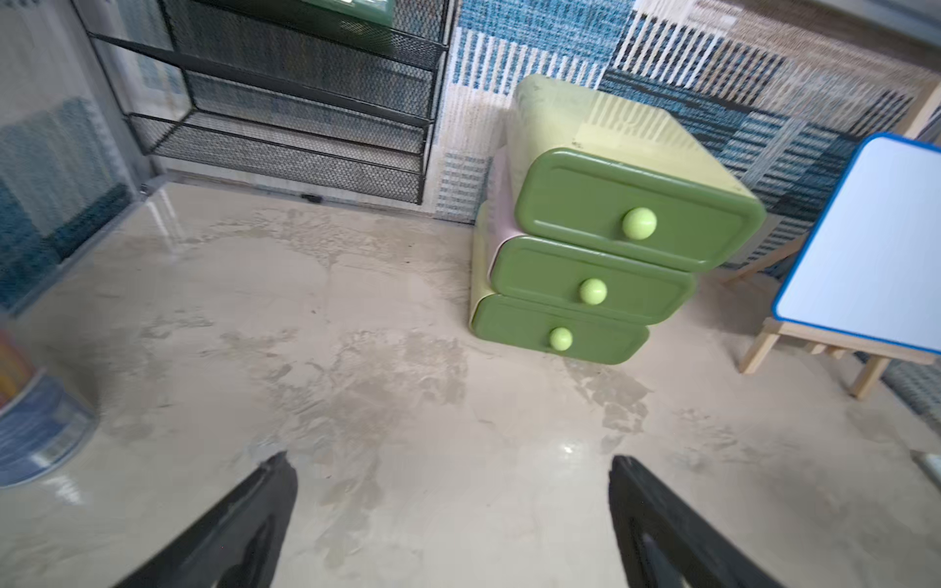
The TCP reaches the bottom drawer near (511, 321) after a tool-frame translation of 6.1 centimeters right, 10.6 centimeters down and 24.1 centimeters forward.
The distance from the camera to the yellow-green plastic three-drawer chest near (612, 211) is 25.5 centimeters.
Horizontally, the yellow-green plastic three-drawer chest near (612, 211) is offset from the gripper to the right.
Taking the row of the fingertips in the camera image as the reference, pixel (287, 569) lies below it.
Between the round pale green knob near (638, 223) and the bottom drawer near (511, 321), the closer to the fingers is the round pale green knob.
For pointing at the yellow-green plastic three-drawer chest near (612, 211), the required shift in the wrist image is up.
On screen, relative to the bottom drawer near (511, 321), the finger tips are lower.
